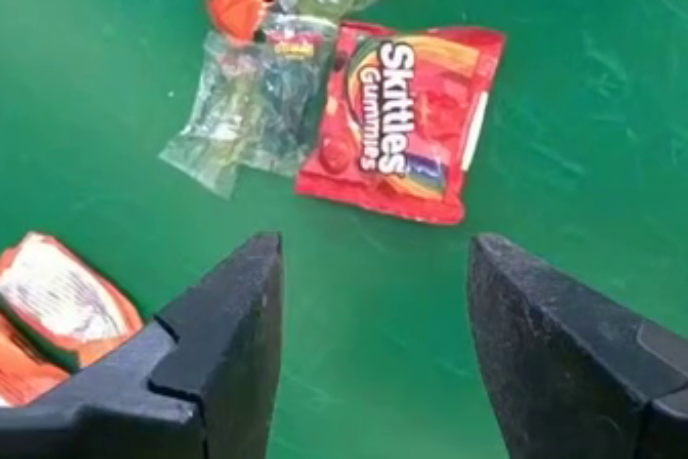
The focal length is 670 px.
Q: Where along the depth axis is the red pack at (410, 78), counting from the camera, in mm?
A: Around 302 millimetres.
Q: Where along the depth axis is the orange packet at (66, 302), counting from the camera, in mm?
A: Around 305 millimetres.
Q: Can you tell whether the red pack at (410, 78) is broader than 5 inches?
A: no
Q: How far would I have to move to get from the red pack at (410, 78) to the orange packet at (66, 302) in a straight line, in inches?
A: Roughly 7.4 inches.
